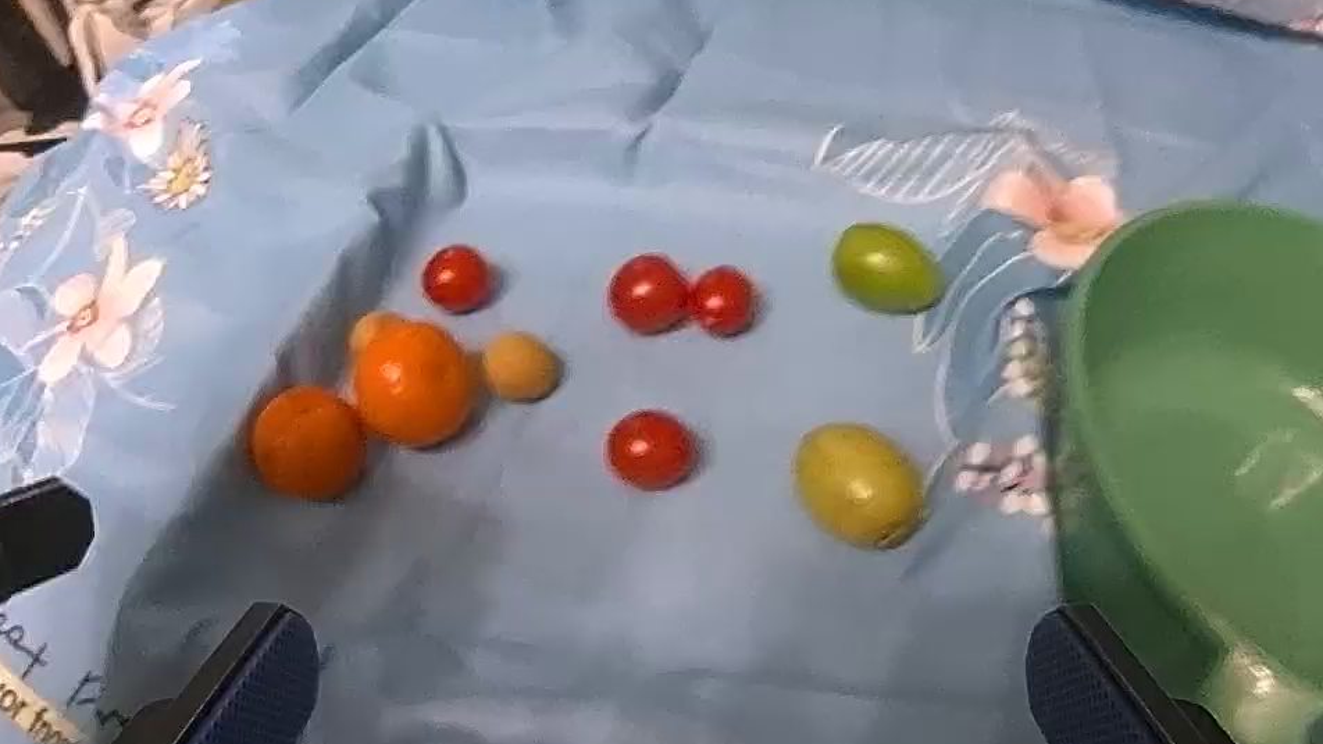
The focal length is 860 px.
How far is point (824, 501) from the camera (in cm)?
26.7
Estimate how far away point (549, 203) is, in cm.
40.3
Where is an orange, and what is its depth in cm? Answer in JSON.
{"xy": [311, 447], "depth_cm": 28.0}
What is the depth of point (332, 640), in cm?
25.5
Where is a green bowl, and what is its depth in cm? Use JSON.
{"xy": [1307, 490], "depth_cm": 26.4}
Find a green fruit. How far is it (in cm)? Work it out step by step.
Location: (859, 484)
Opposite edges: (803, 440), (912, 530)
Apparent size = √((912 - 803)² + (530 - 440)²) = 141 px
Real size ≈ 4.6 cm
Depth = focal length × real size / apparent size = 860 × 4.6 / 141 = 28.1 cm
